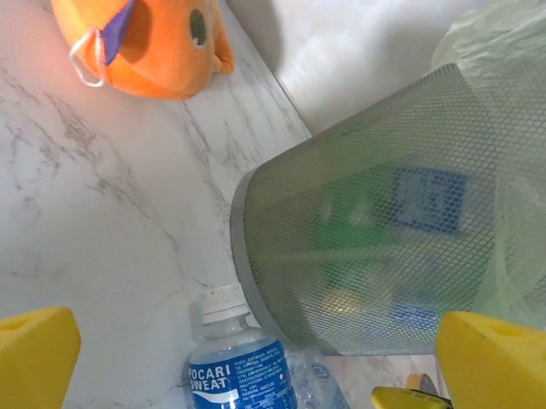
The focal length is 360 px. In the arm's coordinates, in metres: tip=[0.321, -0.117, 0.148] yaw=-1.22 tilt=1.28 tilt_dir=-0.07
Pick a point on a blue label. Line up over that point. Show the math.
Blue label: pixel (245, 398)
Where the gripper would land: (20, 367)
Gap right in the picture ≈ 0.104 m
Gap up in the picture ≈ -0.007 m
Picture right, in the arm's axes = (cos(yaw), sin(yaw)) = (cos(-1.22), sin(-1.22)) = (0.344, -0.939)
Picture up, in the arm's axes = (-sin(yaw), cos(yaw)) = (0.939, 0.344)
Move = gap right × picture right + gap up × picture up = 0.104 × (0.344, -0.939) + (-0.007) × (0.939, 0.344) = (0.029, -0.100) m
New position = tip + move = (0.321, -0.117) + (0.029, -0.100) = (0.350, -0.217) m
Distance to move = √(0.029² + (-0.100)²) = 0.104 m
Lined up already (within 0.02 m)? 0.104 ≥ 0.02, so no
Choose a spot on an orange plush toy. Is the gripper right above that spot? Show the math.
Orange plush toy: pixel (159, 49)
Where the gripper would land: (20, 367)
Gap right in the picture ≈ -0.011 m (as if seen from straight overhead; perspective puts the point's pixel right of the landing spot)
Gap up in the picture ≈ 0.168 m
Picture right, in the arm's axes = (cos(yaw), sin(yaw)) = (cos(-1.22), sin(-1.22)) = (0.344, -0.939)
Picture up, in the arm's axes = (-sin(yaw), cos(yaw)) = (0.939, 0.344)
Move = gap right × picture right + gap up × picture up = -0.011 × (0.344, -0.939) + 0.168 × (0.939, 0.344) = (0.154, 0.068) m
New position = tip + move = (0.321, -0.117) + (0.154, 0.068) = (0.475, -0.049) m
Distance to move = √(0.154² + 0.068²) = 0.168 m
Lined up (within 0.02 m)? 0.168 ≥ 0.02, so no
